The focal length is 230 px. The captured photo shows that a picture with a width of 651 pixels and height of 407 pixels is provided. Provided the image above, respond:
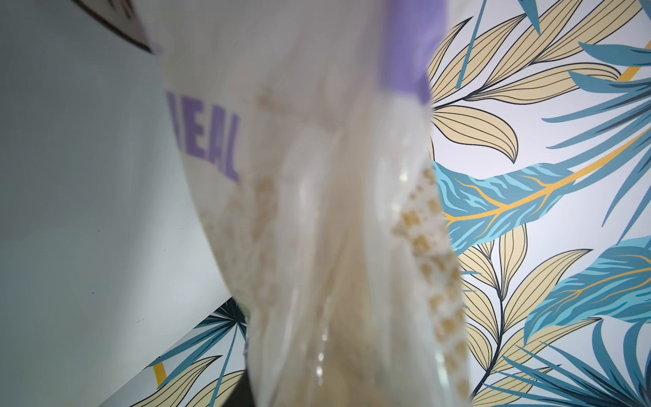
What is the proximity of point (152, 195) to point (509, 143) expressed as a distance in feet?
2.189

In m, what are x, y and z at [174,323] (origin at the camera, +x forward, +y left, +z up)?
(0.393, 0.250, -0.198)

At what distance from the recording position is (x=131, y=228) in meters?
0.197

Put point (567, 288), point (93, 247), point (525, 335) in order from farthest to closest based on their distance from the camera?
point (525, 335) > point (567, 288) > point (93, 247)

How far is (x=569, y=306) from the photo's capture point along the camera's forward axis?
0.550 meters

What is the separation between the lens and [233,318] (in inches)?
23.68

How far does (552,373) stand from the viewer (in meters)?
0.598

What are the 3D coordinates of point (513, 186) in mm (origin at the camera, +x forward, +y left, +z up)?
(535, -454, 29)

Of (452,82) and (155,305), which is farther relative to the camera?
(452,82)

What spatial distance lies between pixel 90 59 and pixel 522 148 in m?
0.694

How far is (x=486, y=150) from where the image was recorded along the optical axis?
21.18 inches

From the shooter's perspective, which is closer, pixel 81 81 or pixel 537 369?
pixel 81 81

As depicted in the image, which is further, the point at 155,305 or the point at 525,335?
the point at 525,335

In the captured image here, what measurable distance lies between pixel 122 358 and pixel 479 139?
76.8 centimetres

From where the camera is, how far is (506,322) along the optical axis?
0.613m

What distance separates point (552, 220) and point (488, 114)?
0.886 feet

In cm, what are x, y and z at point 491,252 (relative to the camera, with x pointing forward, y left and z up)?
(58.7, -44.2, -12.5)

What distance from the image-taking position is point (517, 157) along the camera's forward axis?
51.8 centimetres

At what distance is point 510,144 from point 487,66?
168 millimetres

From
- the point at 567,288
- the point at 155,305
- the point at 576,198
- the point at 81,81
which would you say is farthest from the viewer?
the point at 567,288

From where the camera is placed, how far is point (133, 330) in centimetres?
29.9

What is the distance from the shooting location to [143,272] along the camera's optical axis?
0.802ft

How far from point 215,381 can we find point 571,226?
84.3 cm
